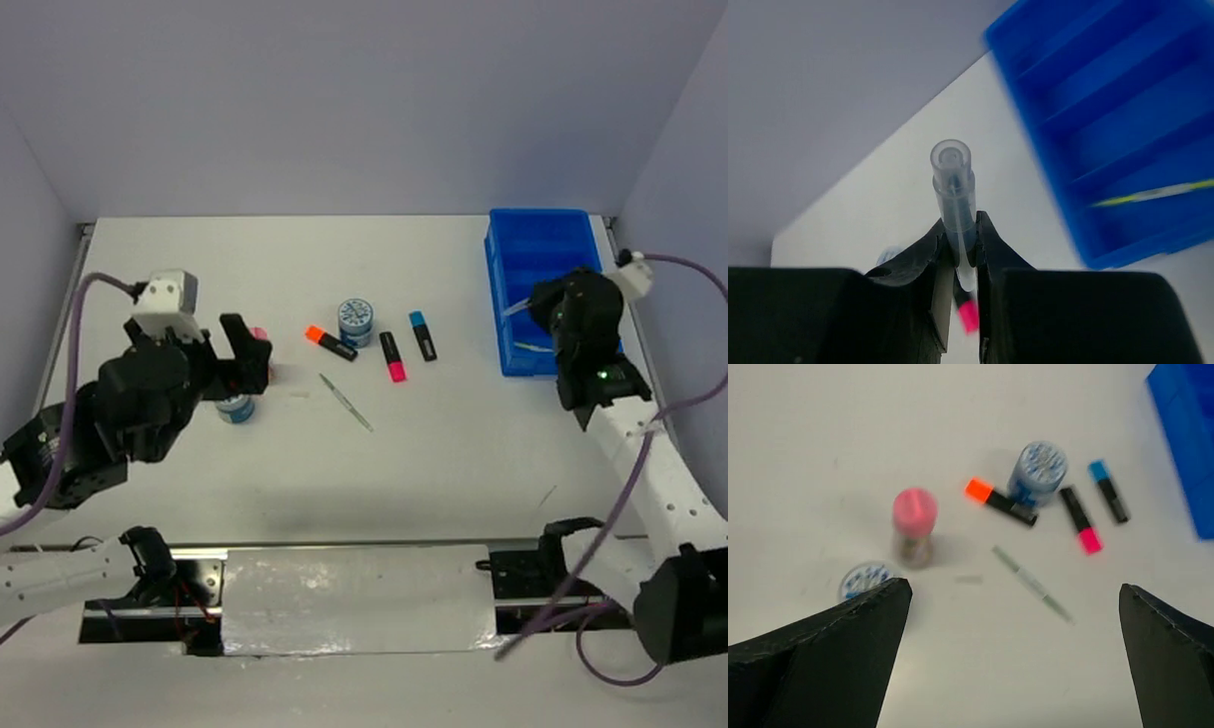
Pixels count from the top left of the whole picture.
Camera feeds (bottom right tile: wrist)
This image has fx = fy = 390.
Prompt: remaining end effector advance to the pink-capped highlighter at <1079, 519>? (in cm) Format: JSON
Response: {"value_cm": 29.8}

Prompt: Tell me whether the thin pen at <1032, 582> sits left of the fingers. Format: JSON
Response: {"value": false}

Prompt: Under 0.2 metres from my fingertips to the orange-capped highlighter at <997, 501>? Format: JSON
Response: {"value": false}

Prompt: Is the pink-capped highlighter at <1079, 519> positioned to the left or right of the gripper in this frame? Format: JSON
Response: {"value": "right"}

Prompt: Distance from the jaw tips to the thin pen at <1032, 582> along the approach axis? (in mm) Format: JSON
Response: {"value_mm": 206}

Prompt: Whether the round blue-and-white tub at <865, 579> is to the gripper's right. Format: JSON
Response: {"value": false}

